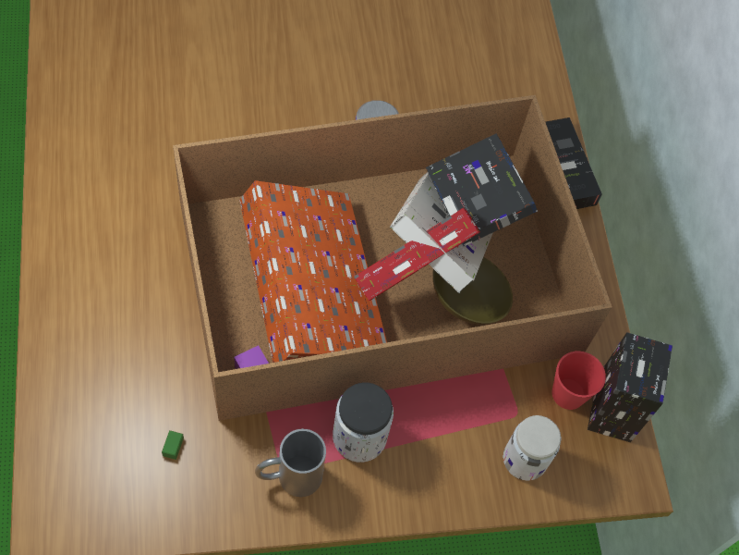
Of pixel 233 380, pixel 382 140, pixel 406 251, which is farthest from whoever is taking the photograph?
pixel 382 140

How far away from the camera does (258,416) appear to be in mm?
1738

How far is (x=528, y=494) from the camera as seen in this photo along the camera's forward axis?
171.5 cm

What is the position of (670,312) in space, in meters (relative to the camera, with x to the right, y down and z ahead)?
(0.559, 0.064, 2.089)

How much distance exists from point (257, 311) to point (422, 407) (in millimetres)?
309

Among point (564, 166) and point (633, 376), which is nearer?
point (633, 376)

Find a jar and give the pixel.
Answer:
[532,448]

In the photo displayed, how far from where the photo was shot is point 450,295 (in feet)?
5.982

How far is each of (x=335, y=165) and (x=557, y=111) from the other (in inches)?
17.69

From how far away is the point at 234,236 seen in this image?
1882 millimetres

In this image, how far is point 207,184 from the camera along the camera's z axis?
1.865 m

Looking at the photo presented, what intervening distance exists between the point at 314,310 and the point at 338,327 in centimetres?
4.6

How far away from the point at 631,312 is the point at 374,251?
26.43 inches

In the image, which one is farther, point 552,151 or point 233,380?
point 552,151

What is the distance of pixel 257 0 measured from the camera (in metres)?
2.131

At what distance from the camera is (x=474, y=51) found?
2.115m

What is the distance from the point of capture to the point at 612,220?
7.770 ft

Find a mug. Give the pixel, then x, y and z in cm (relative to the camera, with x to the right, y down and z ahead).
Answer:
[298,457], at (-10.7, 27.3, 170.8)

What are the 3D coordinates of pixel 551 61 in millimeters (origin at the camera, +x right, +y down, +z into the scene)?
(342, -407, 2119)
